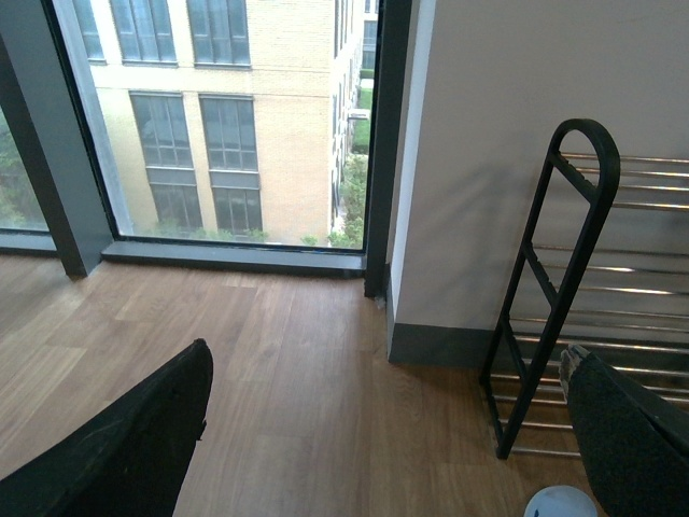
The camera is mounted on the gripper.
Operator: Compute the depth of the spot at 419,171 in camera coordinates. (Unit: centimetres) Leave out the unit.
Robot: 63.7
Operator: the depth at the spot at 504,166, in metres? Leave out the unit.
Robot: 0.614
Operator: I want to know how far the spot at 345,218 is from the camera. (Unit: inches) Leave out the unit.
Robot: 45.2
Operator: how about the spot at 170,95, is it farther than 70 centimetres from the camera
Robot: Yes
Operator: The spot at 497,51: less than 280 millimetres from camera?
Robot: No
